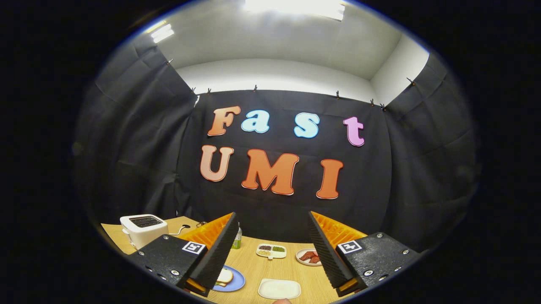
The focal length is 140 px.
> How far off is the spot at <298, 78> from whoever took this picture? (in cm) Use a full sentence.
The spot at <298, 78> lies at roughly 157.2 centimetres from the camera.
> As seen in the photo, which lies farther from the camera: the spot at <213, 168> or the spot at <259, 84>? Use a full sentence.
Between the spot at <213, 168> and the spot at <259, 84>, the object deeper in the scene is the spot at <259, 84>.
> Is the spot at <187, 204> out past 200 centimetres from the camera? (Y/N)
N
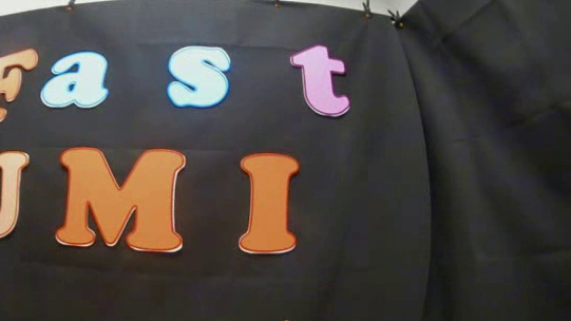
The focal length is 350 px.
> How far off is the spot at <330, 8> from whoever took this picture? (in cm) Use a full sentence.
The spot at <330, 8> lies at roughly 129.5 centimetres from the camera.
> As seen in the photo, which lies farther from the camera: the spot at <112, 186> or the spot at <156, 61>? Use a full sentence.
Between the spot at <112, 186> and the spot at <156, 61>, the object deeper in the scene is the spot at <156, 61>.
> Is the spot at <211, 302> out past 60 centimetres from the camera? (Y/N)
Y
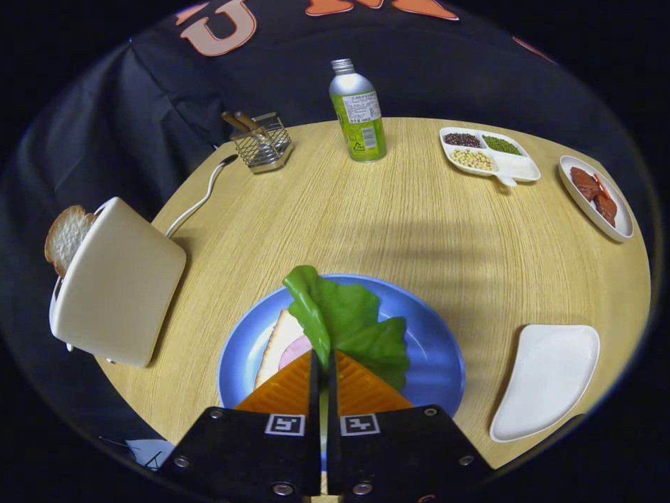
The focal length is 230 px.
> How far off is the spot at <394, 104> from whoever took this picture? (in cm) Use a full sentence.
The spot at <394, 104> lies at roughly 48.2 centimetres from the camera.
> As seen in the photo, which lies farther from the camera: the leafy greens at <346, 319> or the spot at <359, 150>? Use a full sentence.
Between the leafy greens at <346, 319> and the spot at <359, 150>, the object deeper in the scene is the spot at <359, 150>.
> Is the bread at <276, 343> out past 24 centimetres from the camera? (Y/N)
N
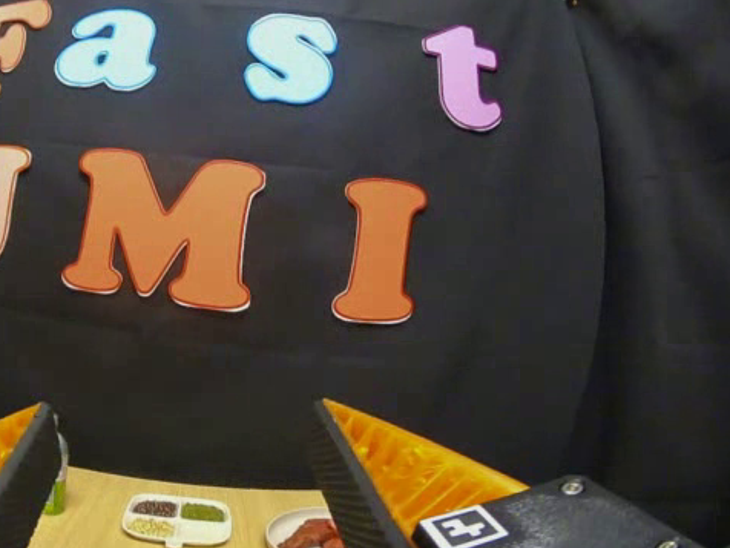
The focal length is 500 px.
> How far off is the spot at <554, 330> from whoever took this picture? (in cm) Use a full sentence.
The spot at <554, 330> lies at roughly 106.5 centimetres from the camera.
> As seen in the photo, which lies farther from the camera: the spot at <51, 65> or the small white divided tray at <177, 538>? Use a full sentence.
Between the spot at <51, 65> and the small white divided tray at <177, 538>, the object deeper in the scene is the spot at <51, 65>.
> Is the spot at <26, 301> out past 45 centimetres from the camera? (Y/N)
Y
